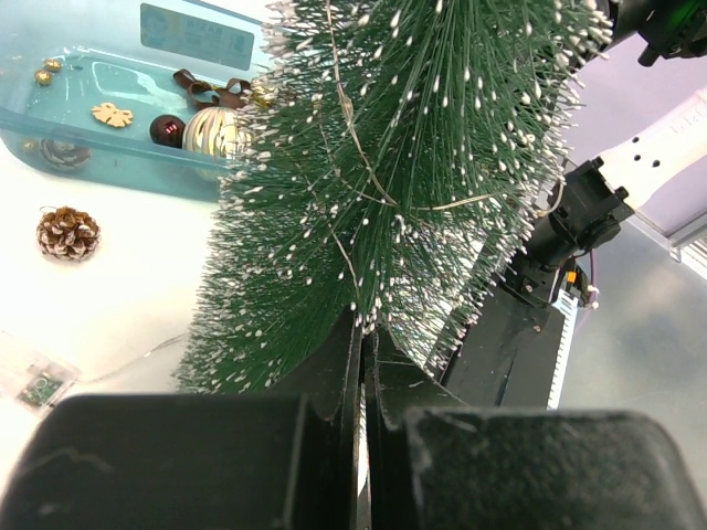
the spot at (x=42, y=21) distance from lens: 43.6 cm
the spot at (x=143, y=201) depth value: 41.4 cm
camera depth of the spot at (x=45, y=269): 34.6 cm
range to the spot at (x=570, y=358): 52.8 cm
Euclidean the spot at (x=42, y=21)–the spot at (x=570, y=358): 69.3 cm
camera depth of the spot at (x=343, y=183): 13.4 cm
the spot at (x=432, y=172) distance from viewpoint: 13.0 cm
